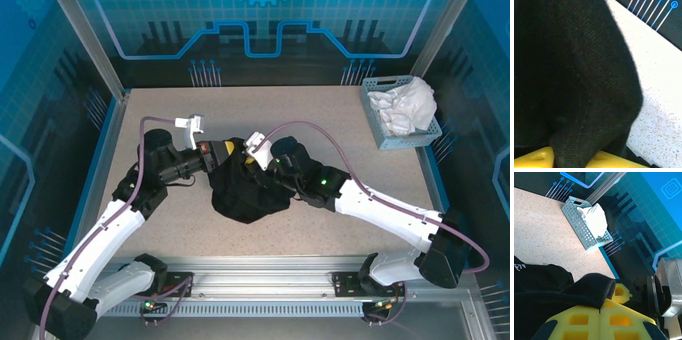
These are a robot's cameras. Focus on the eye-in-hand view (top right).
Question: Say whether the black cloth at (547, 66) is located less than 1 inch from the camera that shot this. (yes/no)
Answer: no

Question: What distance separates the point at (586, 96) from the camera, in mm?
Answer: 75 millimeters

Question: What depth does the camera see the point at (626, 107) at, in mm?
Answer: 71 millimeters

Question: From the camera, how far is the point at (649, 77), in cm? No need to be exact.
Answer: 50 centimeters

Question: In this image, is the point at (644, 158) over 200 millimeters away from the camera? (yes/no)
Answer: yes

